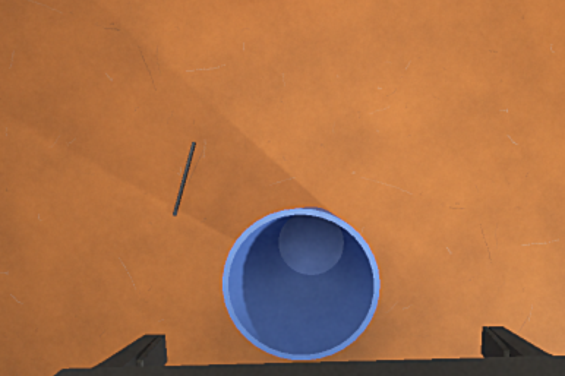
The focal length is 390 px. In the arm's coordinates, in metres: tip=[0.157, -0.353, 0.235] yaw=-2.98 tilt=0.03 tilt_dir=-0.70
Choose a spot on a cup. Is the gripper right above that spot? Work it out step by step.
Cup: at (300, 284)
Spot straight below the gripper: (328, 238)
Offset right in the image ≈ -0.022 m
Offset up in the image ≈ -0.032 m
Image right, in the arm's axes = (cos(yaw), sin(yaw)) = (cos(-2.98), sin(-2.98)) = (-0.987, -0.161)
Image up, in the arm's axes = (-sin(yaw), cos(yaw)) = (0.161, -0.987)
Move = offset right × image right + offset up × image up = -0.022 × (-0.987, -0.161) + (-0.032) × (0.161, -0.987) = (0.017, 0.035) m
New position = tip + move = (0.157, -0.353) + (0.017, 0.035) = (0.174, -0.318) m
Length of the move = √(0.017² + 0.035²) = 0.039 m
Lined up (within 0.02 m)? 0.039 ≥ 0.02, so no
